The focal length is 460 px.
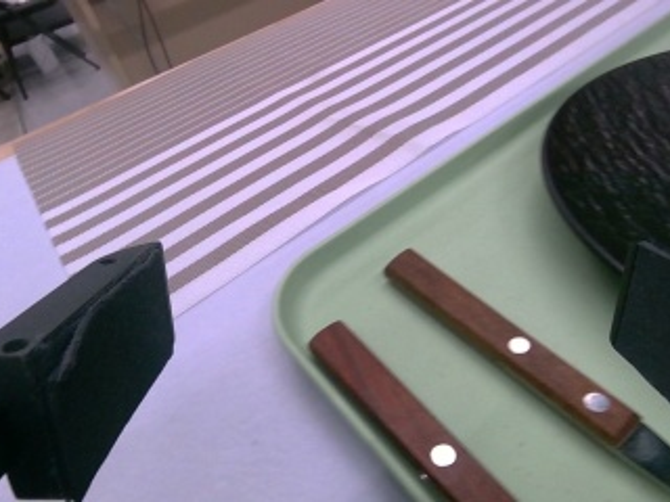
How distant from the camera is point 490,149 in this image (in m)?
0.235

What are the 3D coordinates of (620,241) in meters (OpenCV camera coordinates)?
(0.105, -0.003, 0.164)

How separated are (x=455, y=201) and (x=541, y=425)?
0.365 ft

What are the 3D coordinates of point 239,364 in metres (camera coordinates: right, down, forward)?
(-0.038, 0.045, 0.180)

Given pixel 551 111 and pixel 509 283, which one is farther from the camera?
pixel 551 111

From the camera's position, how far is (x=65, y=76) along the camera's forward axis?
9.258 feet

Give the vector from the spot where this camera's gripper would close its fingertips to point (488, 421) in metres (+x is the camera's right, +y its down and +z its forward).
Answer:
(0.037, 0.052, 0.032)

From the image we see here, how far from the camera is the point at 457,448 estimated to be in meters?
0.128

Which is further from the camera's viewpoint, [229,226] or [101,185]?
[101,185]

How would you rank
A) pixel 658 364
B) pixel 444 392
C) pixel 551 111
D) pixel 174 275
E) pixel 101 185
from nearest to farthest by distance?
pixel 658 364, pixel 444 392, pixel 174 275, pixel 551 111, pixel 101 185

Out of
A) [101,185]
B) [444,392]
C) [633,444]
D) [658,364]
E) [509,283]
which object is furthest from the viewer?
[101,185]

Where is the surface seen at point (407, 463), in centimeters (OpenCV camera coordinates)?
(2.1, 6.2, 13.2)

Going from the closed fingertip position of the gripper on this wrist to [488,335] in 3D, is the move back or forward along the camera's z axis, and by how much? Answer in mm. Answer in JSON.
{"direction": "forward", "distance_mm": 43}

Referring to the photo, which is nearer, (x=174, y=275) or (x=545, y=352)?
(x=545, y=352)

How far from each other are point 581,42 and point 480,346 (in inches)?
10.66

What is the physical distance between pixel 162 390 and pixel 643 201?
0.676 feet

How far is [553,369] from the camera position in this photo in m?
0.140

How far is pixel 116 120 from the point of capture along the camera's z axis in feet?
1.240

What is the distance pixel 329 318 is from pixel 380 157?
11.6cm

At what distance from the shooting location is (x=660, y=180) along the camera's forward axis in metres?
0.186

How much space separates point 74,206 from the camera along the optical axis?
29.2 cm

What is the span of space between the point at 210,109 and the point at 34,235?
0.153 meters

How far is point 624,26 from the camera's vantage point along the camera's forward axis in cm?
32.1

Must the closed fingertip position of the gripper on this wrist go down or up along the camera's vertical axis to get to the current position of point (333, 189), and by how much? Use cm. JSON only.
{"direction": "up", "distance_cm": 3.6}

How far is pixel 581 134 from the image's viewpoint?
20.7 centimetres

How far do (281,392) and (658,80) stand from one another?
0.785 ft

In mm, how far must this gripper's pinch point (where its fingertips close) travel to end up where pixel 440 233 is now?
102
